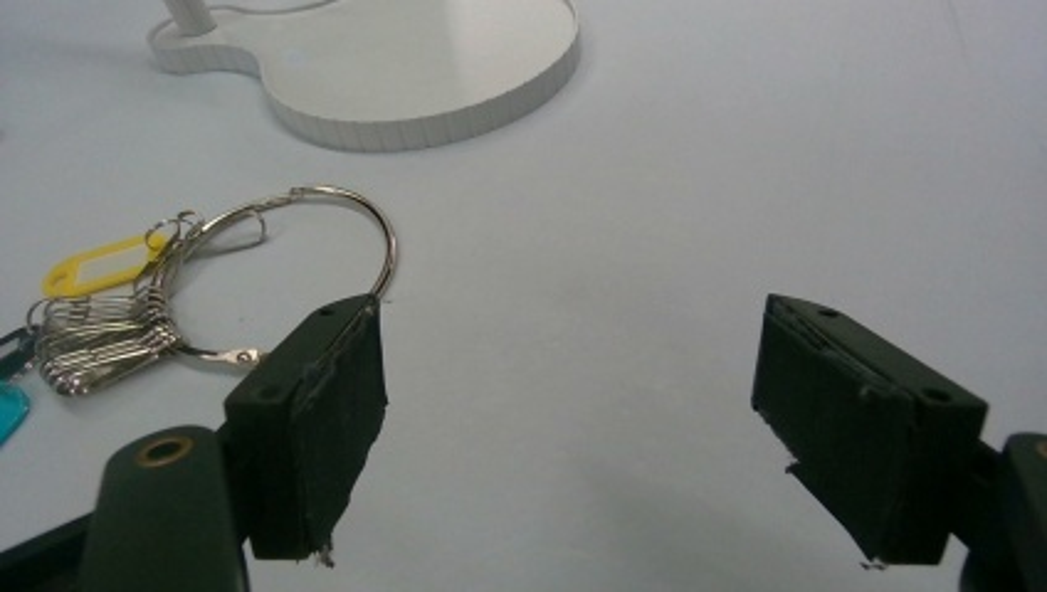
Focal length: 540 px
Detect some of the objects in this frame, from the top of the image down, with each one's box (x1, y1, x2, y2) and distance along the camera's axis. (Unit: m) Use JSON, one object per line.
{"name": "white lamp base", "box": [148, 0, 580, 153], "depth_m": 0.266}
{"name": "yellow key tag", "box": [42, 232, 168, 298], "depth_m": 0.209}

